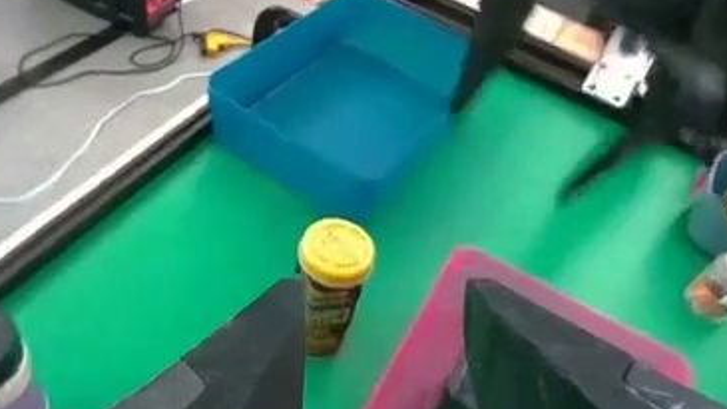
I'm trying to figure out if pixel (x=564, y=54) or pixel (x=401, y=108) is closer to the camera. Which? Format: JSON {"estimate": "pixel (x=401, y=108)"}
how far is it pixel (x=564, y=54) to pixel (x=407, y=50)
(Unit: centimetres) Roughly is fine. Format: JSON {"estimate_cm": 22}
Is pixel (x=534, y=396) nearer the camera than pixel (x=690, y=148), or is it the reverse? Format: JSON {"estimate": "pixel (x=534, y=396)"}
